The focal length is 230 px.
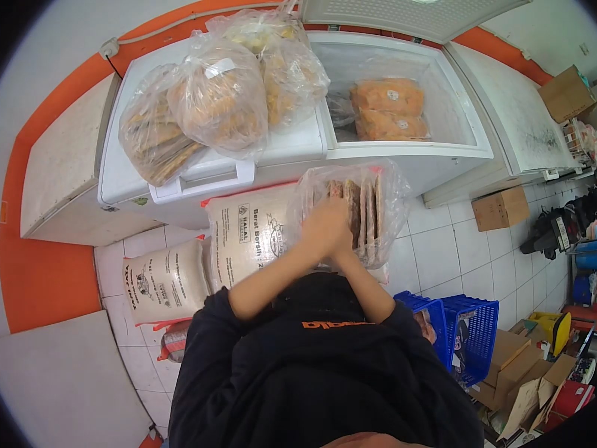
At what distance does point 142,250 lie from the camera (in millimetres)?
1295

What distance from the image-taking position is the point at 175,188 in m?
0.538

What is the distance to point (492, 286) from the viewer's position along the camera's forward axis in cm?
137.7

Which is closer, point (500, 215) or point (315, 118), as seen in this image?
point (315, 118)

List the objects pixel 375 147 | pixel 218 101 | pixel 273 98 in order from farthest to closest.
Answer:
pixel 375 147 > pixel 273 98 > pixel 218 101

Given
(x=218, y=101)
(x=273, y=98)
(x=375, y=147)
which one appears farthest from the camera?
(x=375, y=147)

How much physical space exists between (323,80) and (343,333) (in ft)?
1.617

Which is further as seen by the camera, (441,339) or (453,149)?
(441,339)

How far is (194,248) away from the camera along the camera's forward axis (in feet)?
3.224

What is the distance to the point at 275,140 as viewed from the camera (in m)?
0.544

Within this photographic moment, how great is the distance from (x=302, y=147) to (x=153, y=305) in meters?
0.978

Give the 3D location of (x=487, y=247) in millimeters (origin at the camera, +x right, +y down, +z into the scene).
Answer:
(1572, 175, 1435)

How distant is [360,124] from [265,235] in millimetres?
748

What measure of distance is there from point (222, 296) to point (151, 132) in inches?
15.60

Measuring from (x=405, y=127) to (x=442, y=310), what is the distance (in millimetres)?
979

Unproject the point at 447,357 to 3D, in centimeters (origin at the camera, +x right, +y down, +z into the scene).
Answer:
(85.4, 77.0, 95.2)

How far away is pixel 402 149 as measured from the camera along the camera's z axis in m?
0.668

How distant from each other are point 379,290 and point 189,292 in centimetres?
83.9

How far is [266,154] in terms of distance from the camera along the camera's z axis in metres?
0.526

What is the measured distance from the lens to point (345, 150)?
0.619m

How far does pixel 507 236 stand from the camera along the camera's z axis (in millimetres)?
1413

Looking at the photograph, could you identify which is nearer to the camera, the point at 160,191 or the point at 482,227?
the point at 160,191

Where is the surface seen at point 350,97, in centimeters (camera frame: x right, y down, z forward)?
(26.7, -68.4, 107.7)
